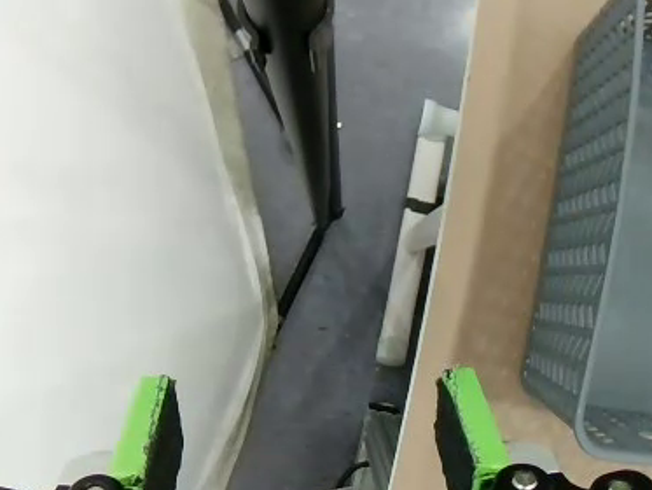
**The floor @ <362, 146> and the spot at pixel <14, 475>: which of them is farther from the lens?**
The floor @ <362, 146>.

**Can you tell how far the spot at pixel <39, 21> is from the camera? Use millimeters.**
524 mm.

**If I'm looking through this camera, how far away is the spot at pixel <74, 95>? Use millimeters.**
575 mm.

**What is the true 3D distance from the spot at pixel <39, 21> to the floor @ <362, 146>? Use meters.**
0.861 m.

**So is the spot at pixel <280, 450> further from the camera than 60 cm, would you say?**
Yes.

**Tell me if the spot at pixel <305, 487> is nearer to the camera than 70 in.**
Yes.

